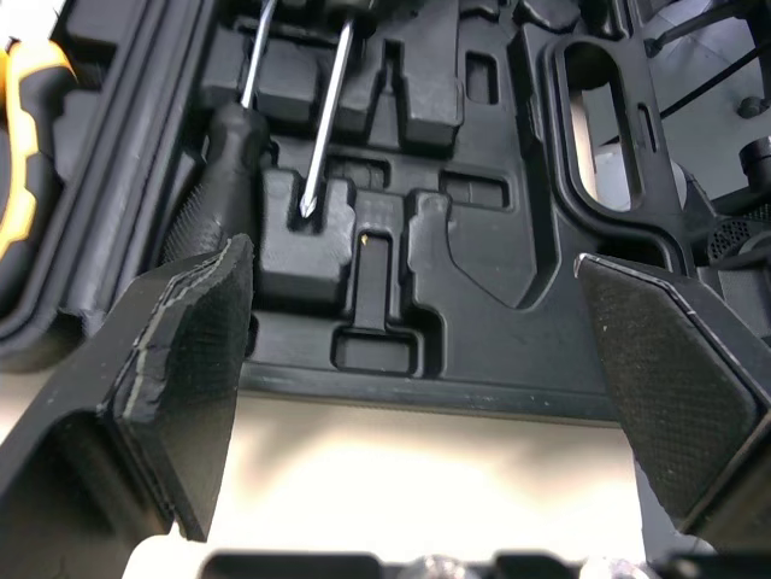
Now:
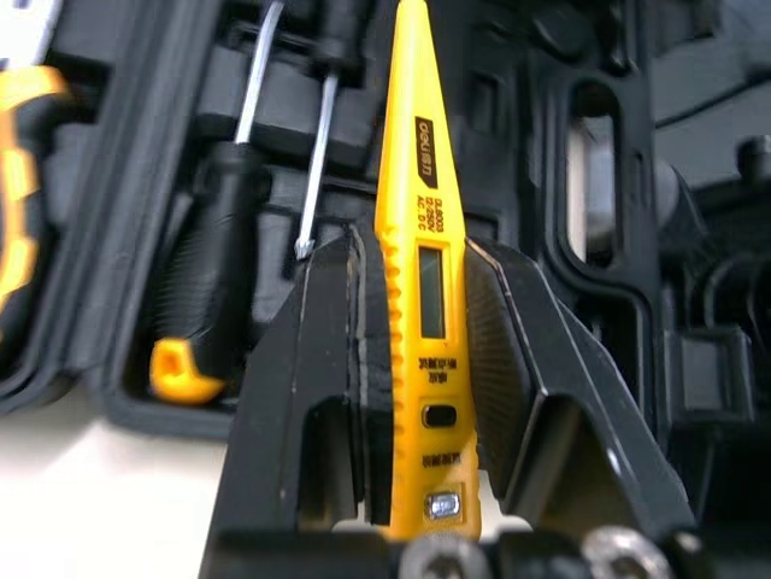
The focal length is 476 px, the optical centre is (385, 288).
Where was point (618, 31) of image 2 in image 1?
[606, 6]
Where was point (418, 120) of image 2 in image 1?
moved
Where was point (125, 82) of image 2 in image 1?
[131, 57]
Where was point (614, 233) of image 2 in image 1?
[628, 181]
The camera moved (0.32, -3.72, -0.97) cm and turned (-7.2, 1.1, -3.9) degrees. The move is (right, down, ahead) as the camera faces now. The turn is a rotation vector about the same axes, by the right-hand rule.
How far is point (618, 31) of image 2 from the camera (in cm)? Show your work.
In image 1: (606, 6)
Lens distortion: small
Corrected for the turn = (606, 6) rotated by (7.2, -1.1, 3.9) degrees = (636, -61)
Parallax in y = -61 - 31 = -92 px
Pixels from centre = -61 - 288 = -349 px
Depth = (focal length · move down - pixels from centre · move ahead) / parallax = (476 · (-3.72) - (-349) · (-0.97)) / (-92) = (-1770.72 - 338.53) / (-92) = -2109.25 / (-92) = 22.9 cm
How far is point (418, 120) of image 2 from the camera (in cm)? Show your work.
In image 1: it moved, so can't triangulate
Estimated depth ≈ 9.4 cm
